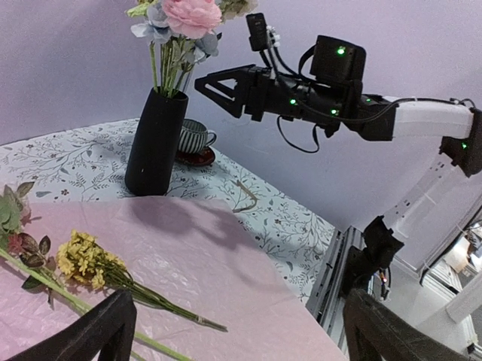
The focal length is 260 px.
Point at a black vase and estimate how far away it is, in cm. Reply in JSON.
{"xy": [156, 139], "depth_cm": 43.8}
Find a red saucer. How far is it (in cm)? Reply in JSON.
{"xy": [205, 158], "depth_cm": 70.3}
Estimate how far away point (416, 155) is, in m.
0.582
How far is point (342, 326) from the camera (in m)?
0.393
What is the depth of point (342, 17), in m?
0.565
